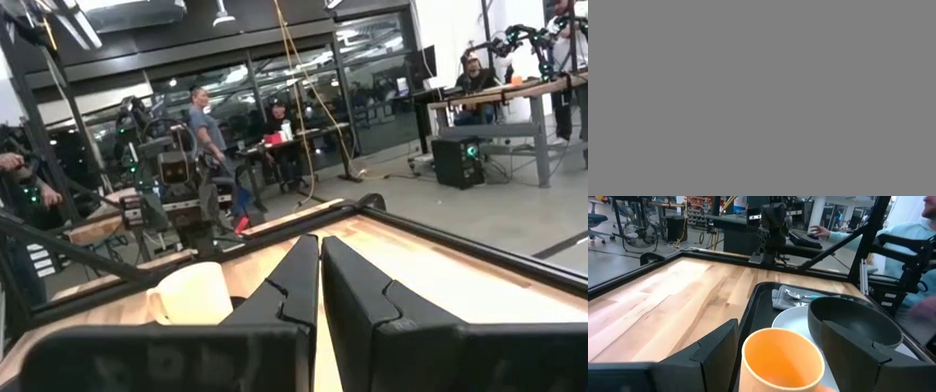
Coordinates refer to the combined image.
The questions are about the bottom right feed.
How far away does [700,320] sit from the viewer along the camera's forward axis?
321 millimetres

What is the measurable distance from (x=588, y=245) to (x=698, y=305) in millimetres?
3785

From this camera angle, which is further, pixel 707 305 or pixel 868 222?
pixel 868 222

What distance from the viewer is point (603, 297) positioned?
345 mm

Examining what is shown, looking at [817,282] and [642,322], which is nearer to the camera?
[642,322]

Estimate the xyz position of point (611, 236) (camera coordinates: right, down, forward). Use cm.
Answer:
(-286.3, -112.2, 328.1)

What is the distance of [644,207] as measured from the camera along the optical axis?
10.223 ft

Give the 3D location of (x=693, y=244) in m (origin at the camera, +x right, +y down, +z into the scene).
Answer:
(-1.406, -1.026, 3.500)

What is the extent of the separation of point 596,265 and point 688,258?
2.700 m

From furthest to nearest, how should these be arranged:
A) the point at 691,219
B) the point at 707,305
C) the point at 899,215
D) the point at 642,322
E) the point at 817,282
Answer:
the point at 691,219, the point at 899,215, the point at 817,282, the point at 707,305, the point at 642,322

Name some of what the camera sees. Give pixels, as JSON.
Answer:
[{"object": "cup", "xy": [784, 359]}]

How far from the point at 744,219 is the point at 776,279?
0.585 m

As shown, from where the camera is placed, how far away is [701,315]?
0.336 m

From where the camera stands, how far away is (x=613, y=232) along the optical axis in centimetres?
336.2

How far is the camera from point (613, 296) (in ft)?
1.158

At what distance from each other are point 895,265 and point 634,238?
12.553 ft

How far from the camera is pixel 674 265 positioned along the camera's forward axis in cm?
52.2

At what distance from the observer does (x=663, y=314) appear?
1.071 feet
